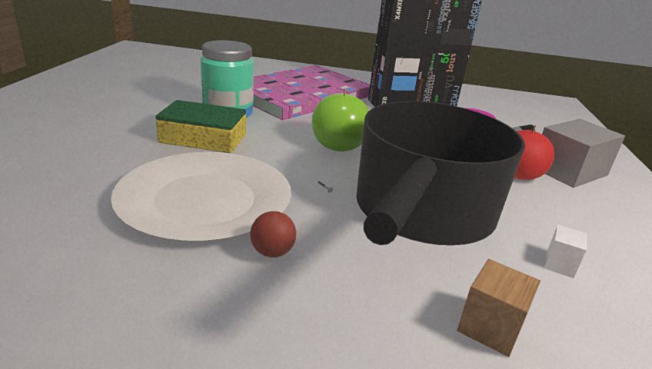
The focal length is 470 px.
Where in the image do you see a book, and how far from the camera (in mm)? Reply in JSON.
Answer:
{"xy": [301, 90], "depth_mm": 810}

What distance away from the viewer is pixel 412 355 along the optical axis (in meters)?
0.352

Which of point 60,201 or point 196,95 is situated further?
point 196,95

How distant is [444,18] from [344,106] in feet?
0.915

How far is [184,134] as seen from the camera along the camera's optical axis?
61.5cm

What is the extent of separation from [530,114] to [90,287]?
2.558 feet

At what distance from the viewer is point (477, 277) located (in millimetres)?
364

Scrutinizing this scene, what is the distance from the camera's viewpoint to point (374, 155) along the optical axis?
47.9cm

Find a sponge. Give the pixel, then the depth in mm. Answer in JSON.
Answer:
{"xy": [201, 126], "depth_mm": 607}

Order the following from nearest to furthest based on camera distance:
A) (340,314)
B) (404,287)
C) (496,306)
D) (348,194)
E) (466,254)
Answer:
(496,306), (340,314), (404,287), (466,254), (348,194)

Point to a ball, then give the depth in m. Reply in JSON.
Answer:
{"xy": [273, 234], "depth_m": 0.413}

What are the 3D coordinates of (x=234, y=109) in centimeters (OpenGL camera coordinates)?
(-12.7, 10.4, -65.2)

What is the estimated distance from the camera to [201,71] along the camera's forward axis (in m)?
0.687

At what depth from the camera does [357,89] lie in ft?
2.772

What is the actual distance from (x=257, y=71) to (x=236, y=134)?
372mm

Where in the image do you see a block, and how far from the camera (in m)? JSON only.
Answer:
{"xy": [497, 306], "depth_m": 0.347}

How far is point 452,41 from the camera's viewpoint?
782 millimetres

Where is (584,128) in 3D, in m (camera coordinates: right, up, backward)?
(0.355, 0.076, -0.643)

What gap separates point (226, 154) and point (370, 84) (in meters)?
0.359

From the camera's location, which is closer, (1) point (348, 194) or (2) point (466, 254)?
(2) point (466, 254)

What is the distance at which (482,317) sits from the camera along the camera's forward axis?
1.175ft
